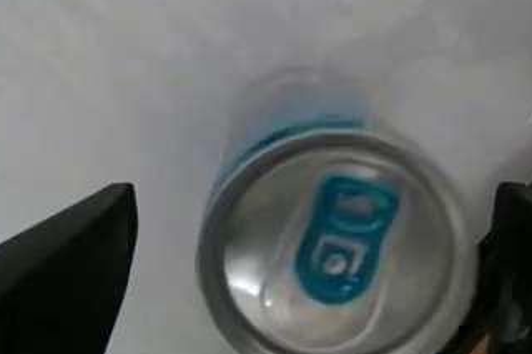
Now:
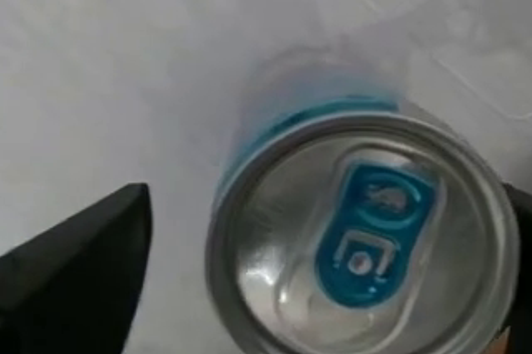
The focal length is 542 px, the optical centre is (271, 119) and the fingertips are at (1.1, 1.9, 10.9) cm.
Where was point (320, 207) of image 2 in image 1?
[298, 216]
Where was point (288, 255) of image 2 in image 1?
[271, 260]
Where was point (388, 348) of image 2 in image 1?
[364, 341]
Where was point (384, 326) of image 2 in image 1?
[359, 321]
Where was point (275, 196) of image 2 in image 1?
[257, 208]
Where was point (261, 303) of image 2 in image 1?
[249, 305]
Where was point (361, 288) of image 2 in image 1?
[337, 286]
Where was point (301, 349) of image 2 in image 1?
[286, 345]
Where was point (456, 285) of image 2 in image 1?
[421, 281]
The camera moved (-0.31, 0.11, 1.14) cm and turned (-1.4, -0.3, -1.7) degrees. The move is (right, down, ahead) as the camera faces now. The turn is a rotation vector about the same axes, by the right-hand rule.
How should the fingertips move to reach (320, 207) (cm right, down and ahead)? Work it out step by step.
Match in image 1: (298, 216)
Lens distortion: small
Without the rotation = (298, 216) rotated by (1.4, 0.3, 1.7) degrees = (298, 203)
Disparity in x = 298 − 320 = -22 px
Pixels from centre = 298 − 271 = 27 px
Depth = (focal length × move right − pixels from centre × move ahead) / disparity = (542 × (-0.31) − 27 × 1.14) / (-22) = (-168.02 − 30.78) / (-22) = -198.8 / (-22) = 9.0 cm
Right of the camera = (x − centre x) × depth / focal length = (320 − 271) × 9.0 / 542 = 0.8 cm
Down from the camera = (y − centre y) × depth / focal length = (207 − 119) × 9.0 / 542 = 1.5 cm
From the fingertips = (right, down, depth) − fingertips = (0.8, 1.5, 9.0) − (1.1, 1.9, 10.9) = (-0.3, -0.4, -1.9) cm
Between the fingers? maybe
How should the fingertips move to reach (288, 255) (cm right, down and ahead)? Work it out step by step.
Match in image 1: (271, 260)
Lens distortion: small
Without the rotation = (271, 260) rotated by (1.4, 0.3, 1.7) degrees = (270, 246)
Disparity in x = 270 − 288 = -18 px
Pixels from centre = 270 − 271 = -1 px
Depth = (focal length × move right − pixels from centre × move ahead) / disparity = (542 × (-0.31) − (-1) × 1.14) / (-18) = (-168.02 − (-1.14)) / (-18) = -166.88 / (-18) = 9.3 cm
Right of the camera = (x − centre x) × depth / focal length = (288 − 271) × 9.3 / 542 = 0.3 cm
Down from the camera = (y − centre y) × depth / focal length = (255 − 119) × 9.3 / 542 = 2.3 cm
From the fingertips = (right, down, depth) − fingertips = (0.3, 2.3, 9.3) − (1.1, 1.9, 10.9) = (-0.8, 0.4, -1.6) cm
Between the fingers? yes
